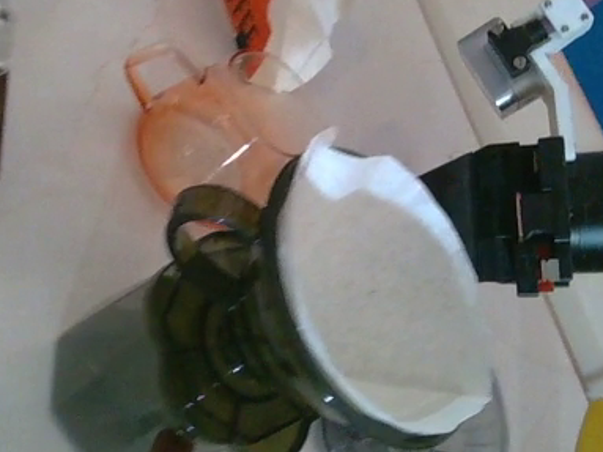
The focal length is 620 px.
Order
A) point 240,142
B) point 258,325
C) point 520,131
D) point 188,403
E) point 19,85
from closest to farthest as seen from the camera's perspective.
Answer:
1. point 258,325
2. point 188,403
3. point 19,85
4. point 240,142
5. point 520,131

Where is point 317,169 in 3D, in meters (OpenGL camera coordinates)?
(0.005, 0.018, -0.198)

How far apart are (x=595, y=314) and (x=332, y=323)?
0.690m

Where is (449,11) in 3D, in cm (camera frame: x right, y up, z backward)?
(21.2, 30.9, -89.3)

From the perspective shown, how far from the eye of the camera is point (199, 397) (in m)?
0.234

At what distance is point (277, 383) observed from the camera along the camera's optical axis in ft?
0.698

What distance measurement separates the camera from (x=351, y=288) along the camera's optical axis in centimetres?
20.2

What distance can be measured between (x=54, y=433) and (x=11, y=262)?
8.6 cm

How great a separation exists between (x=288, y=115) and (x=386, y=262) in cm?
32.1

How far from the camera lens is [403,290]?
22.0 cm

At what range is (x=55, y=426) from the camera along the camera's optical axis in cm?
28.6

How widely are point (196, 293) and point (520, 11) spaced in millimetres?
746

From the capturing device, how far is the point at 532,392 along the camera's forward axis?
0.639 meters

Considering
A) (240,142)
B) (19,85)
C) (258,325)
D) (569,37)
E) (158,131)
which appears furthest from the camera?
(240,142)

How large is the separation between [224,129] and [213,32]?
0.323 ft

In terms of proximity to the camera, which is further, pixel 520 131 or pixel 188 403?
pixel 520 131

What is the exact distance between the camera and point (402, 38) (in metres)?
0.776

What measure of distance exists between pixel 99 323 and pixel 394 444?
7.56 inches

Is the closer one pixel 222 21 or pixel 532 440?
pixel 222 21

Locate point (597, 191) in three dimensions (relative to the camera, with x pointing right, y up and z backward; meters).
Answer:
(0.127, 0.015, -0.275)

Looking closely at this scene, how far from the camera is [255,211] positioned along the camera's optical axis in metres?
0.195

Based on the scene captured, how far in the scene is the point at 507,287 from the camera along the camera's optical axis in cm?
70.1
